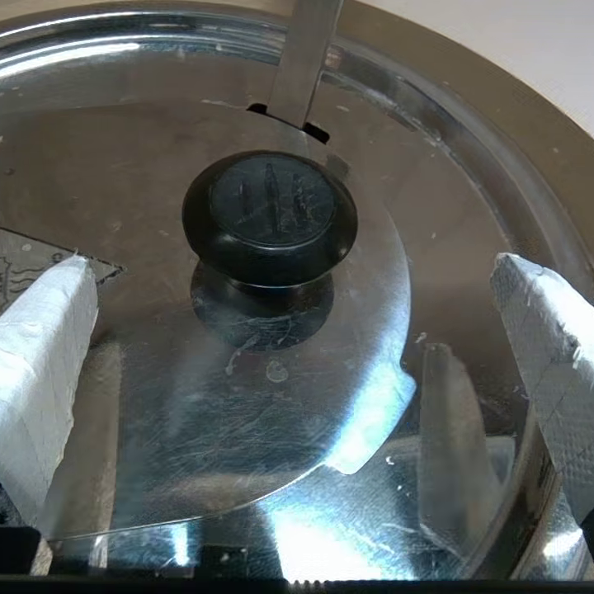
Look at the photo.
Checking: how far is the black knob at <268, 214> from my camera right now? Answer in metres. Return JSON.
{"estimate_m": 0.128}
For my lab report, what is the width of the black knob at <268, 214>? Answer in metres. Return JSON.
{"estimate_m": 0.043}
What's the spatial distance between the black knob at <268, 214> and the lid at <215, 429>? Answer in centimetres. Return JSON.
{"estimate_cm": 5.2}
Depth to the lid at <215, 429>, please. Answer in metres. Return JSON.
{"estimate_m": 0.127}
